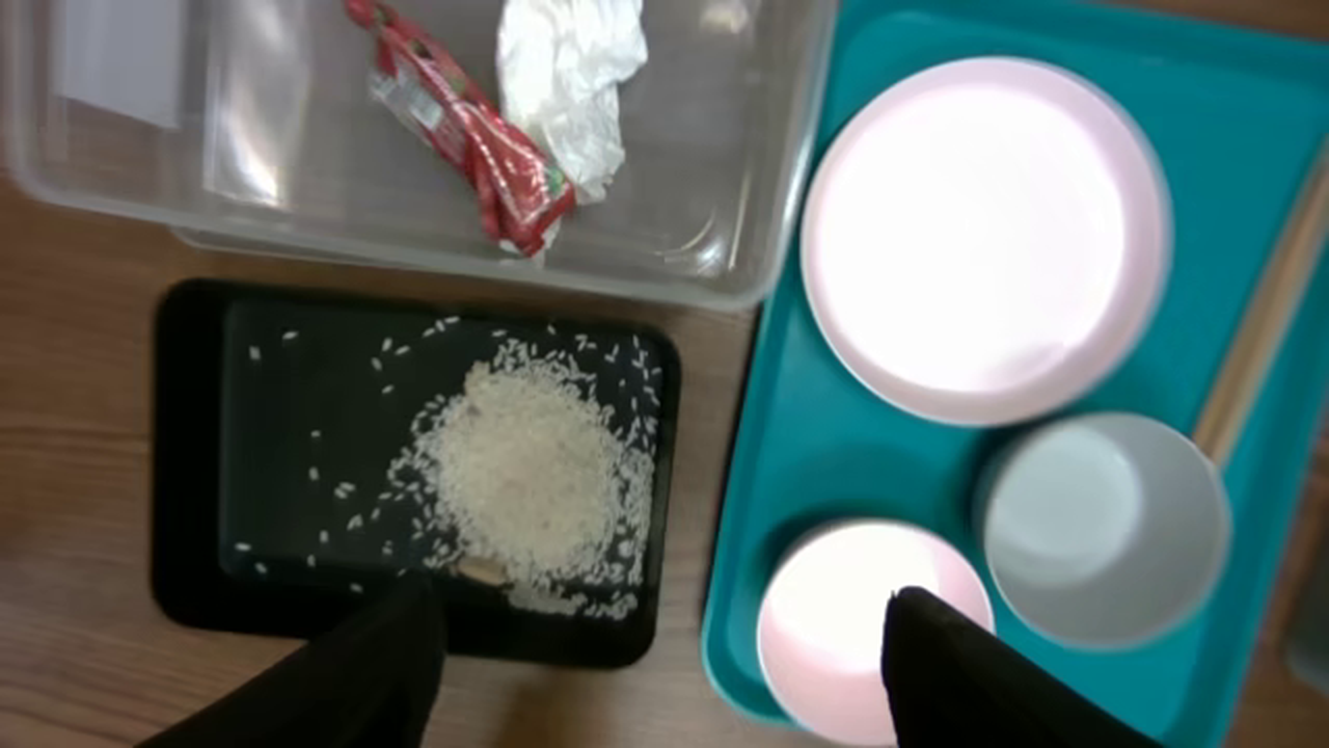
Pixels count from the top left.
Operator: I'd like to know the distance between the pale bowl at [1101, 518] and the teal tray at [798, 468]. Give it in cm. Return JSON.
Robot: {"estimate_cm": 17.4}
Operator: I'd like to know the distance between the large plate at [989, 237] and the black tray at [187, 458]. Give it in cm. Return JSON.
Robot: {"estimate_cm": 44.9}
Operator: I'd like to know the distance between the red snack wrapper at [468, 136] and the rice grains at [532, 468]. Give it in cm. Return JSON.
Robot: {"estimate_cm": 17.7}
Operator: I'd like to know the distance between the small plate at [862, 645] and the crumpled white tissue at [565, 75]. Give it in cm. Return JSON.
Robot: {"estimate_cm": 34.7}
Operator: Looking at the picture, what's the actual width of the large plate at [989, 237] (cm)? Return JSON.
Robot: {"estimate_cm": 18.6}
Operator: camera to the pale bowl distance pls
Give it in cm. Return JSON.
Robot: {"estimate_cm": 37.8}
